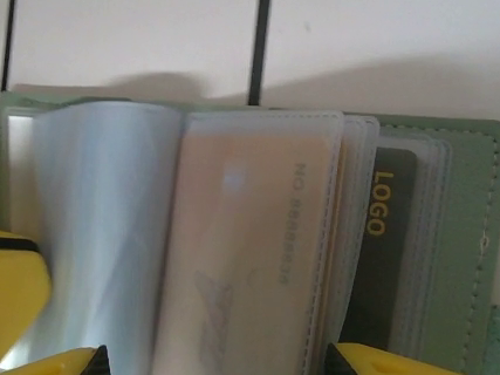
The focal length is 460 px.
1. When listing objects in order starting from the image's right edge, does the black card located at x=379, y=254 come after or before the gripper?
before
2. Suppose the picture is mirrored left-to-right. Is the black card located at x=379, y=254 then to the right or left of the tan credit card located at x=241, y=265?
left
